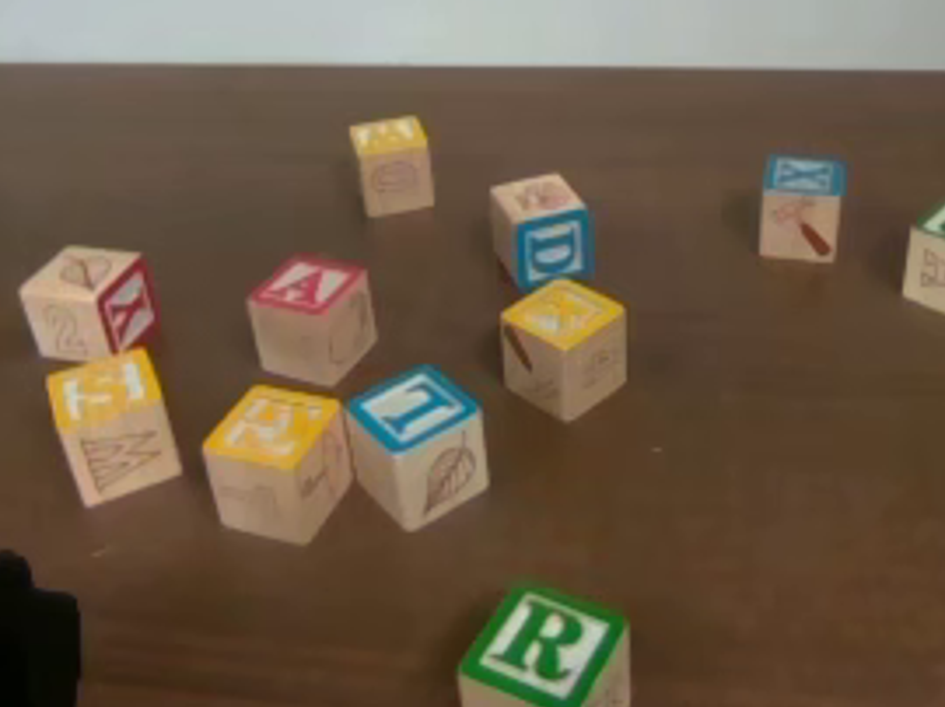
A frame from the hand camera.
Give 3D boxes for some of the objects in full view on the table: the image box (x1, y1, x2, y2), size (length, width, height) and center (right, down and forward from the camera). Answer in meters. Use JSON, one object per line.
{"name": "wooden letter block", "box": [346, 368, 490, 532], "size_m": [0.033, 0.029, 0.032], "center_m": [-0.016, 0.030, 0.349]}

